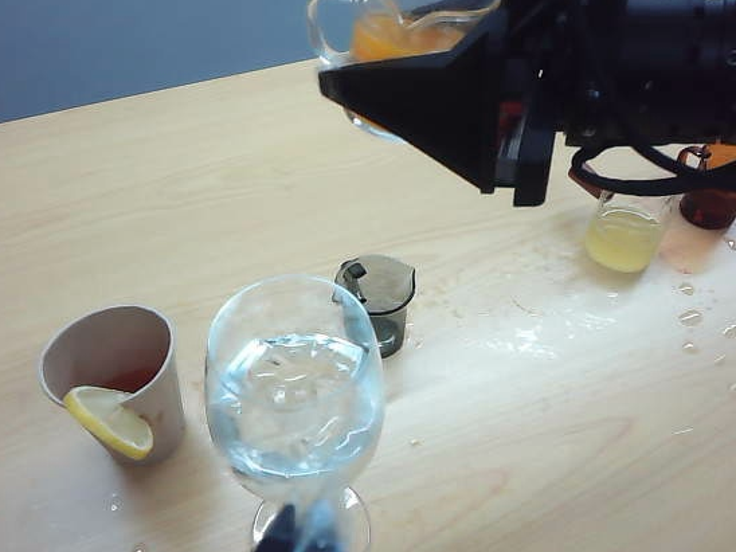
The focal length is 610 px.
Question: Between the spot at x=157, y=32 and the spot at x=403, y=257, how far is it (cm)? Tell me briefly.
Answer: About 150.4 cm.

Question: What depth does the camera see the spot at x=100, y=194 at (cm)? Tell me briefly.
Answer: The camera is 59.4 cm from the spot at x=100, y=194.

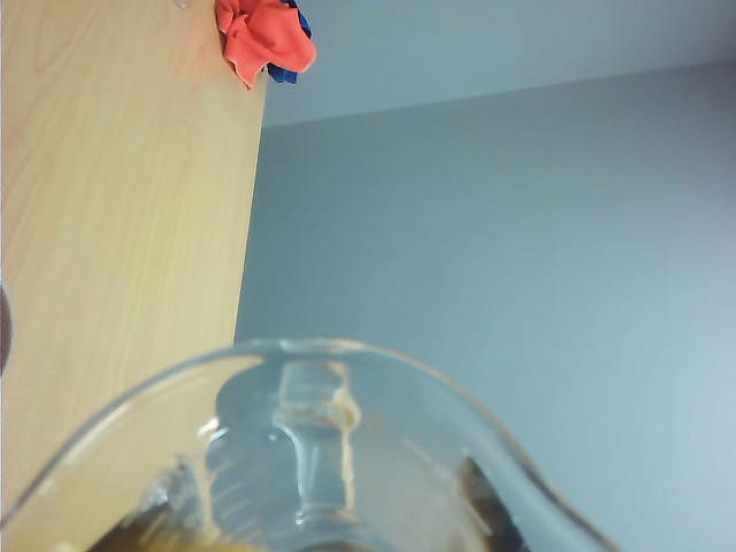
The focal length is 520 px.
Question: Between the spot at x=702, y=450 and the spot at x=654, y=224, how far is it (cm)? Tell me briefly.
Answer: About 76.3 cm.

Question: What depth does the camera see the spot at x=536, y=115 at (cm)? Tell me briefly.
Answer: The camera is 219.9 cm from the spot at x=536, y=115.

